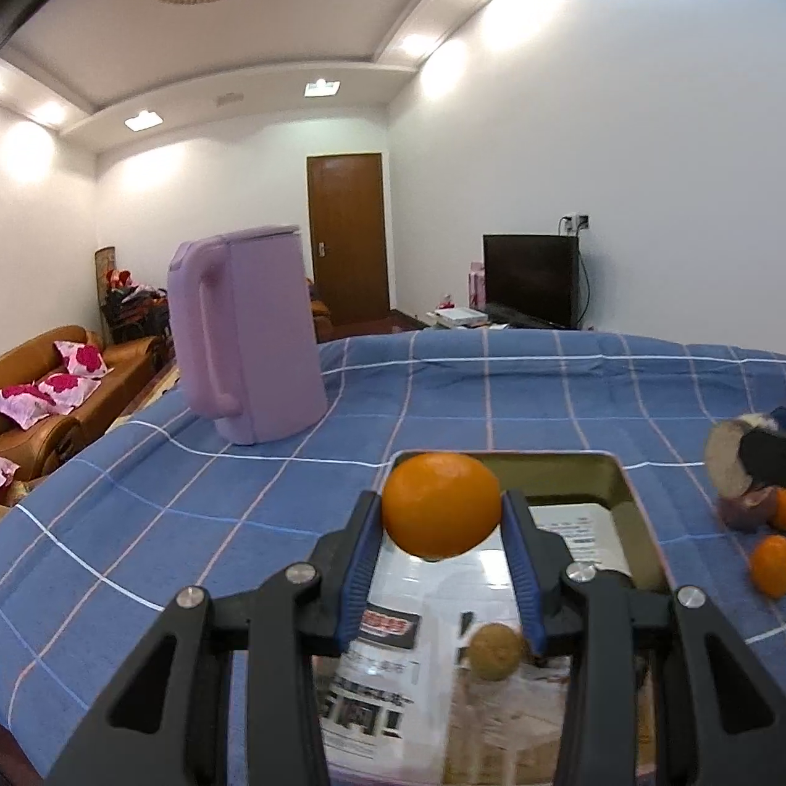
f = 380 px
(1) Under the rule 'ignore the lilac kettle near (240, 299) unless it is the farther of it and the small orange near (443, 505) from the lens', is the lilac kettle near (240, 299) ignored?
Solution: No.
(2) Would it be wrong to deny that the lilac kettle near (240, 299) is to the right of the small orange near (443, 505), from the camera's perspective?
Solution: No.
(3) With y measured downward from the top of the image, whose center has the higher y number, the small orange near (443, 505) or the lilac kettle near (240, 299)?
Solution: The small orange.
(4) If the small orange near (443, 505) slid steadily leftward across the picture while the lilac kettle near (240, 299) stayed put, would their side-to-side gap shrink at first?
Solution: Yes.
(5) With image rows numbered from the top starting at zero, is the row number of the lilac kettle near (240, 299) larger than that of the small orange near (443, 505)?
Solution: No.
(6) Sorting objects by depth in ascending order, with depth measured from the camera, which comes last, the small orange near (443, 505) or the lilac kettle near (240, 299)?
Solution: The lilac kettle.
